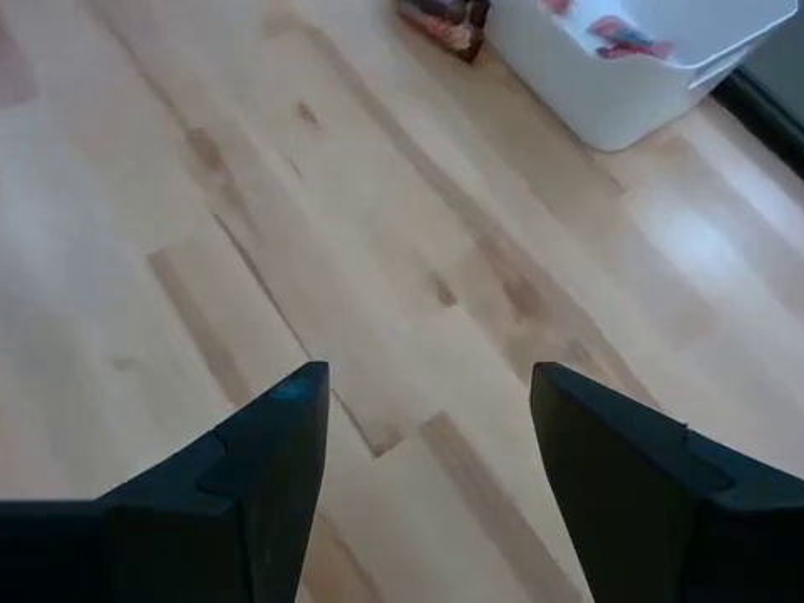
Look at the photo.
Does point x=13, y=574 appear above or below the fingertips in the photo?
Point x=13, y=574 appears below the fingertips in the photo.
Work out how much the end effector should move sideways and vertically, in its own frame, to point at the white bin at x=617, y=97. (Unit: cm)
Move 12.1 cm to the right and 5.8 cm up.
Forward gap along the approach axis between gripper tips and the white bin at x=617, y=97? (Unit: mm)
246 mm.
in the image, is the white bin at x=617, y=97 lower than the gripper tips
No.
